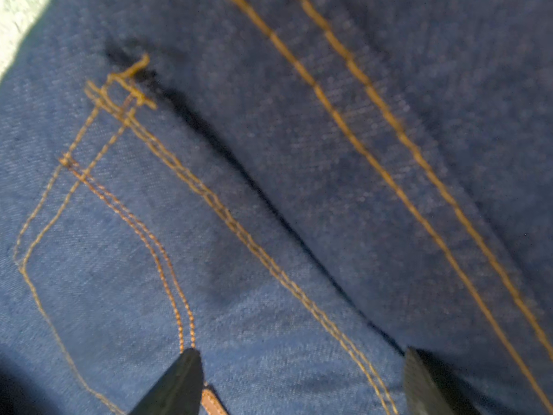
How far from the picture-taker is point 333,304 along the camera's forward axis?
95 mm

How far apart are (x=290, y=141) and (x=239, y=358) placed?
82mm

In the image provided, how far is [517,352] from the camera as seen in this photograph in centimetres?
7.7

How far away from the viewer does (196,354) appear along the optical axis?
0.094m

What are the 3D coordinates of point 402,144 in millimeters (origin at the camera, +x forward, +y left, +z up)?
(70, -30, 14)

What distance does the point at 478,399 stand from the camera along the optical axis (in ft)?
0.285

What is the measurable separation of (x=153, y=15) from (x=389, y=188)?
0.067 meters

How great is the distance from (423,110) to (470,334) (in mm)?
57

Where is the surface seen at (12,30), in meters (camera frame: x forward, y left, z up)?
(0.130, 0.104, 0.067)

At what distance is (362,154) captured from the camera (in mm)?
74

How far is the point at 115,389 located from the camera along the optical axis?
0.532 ft

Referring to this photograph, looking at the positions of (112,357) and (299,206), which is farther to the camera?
(112,357)

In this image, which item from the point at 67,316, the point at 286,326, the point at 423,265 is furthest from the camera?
the point at 67,316

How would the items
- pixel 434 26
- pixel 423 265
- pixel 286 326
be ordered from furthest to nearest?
pixel 286 326 > pixel 423 265 > pixel 434 26

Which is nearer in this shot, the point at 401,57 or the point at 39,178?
the point at 401,57

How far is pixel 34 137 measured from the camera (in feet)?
0.354

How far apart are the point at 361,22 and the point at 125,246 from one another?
9.9cm

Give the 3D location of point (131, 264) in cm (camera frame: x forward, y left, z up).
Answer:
(11.7, 5.1, -1.8)

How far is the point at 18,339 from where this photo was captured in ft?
0.601

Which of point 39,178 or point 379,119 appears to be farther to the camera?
point 39,178

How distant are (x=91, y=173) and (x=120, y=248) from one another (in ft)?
0.086

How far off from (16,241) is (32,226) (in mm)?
17

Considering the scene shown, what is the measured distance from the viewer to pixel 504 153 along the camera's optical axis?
64 mm
